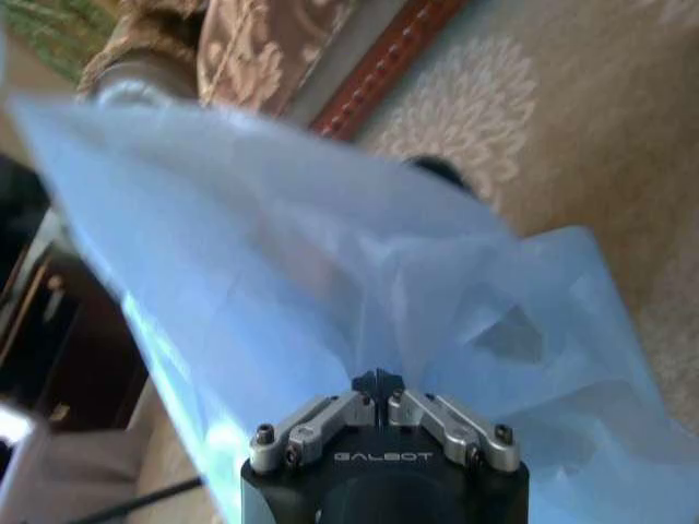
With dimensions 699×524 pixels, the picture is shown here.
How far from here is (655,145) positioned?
0.461 meters

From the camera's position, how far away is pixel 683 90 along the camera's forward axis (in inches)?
18.00

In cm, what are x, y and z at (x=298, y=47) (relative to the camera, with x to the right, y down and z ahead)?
(-11.2, -34.2, 72.8)

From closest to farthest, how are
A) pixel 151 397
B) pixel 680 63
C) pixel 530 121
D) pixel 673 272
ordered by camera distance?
pixel 673 272 → pixel 680 63 → pixel 530 121 → pixel 151 397

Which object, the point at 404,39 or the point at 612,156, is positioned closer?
the point at 612,156

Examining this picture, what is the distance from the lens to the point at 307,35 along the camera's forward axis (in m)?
0.714

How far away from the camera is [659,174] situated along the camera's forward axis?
17.64 inches

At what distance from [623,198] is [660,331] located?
14.4 cm

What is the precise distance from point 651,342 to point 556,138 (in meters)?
0.280

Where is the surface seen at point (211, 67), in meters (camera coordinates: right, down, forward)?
(-0.315, -0.337, 0.784)

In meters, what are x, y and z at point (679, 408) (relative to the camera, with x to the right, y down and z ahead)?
(0.343, 0.110, 0.371)

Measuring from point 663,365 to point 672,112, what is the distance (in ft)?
0.825

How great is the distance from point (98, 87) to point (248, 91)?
39.9cm

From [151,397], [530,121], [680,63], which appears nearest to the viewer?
[680,63]

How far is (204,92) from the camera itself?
0.818m

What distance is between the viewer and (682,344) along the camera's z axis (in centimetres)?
38.5

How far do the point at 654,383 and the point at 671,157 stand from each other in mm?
218

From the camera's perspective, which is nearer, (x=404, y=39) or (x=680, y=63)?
(x=680, y=63)

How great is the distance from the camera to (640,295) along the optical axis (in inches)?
16.76

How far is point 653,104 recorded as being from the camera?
1.569ft

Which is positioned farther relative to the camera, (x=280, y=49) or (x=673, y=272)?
(x=280, y=49)

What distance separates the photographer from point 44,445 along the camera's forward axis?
4.614ft

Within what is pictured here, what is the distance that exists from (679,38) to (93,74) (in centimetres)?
114.4
